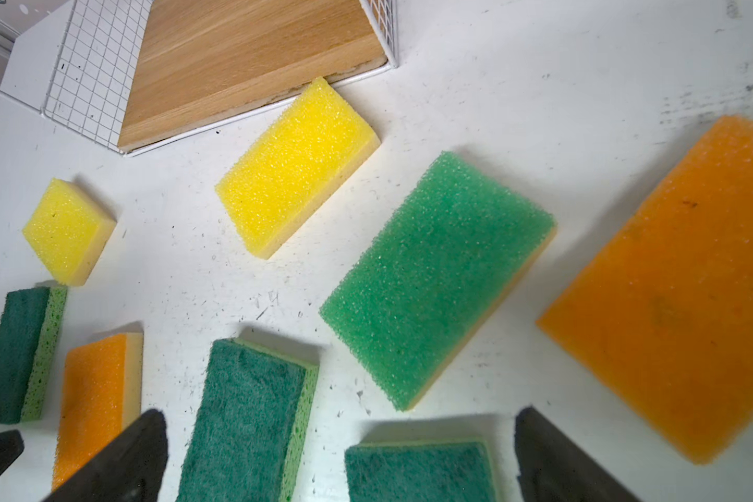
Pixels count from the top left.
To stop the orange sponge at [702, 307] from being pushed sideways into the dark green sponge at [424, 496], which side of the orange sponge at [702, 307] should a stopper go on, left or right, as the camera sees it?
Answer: left
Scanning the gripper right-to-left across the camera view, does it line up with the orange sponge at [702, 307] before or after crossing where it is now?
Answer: before
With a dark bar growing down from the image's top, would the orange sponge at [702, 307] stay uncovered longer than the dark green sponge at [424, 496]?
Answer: no
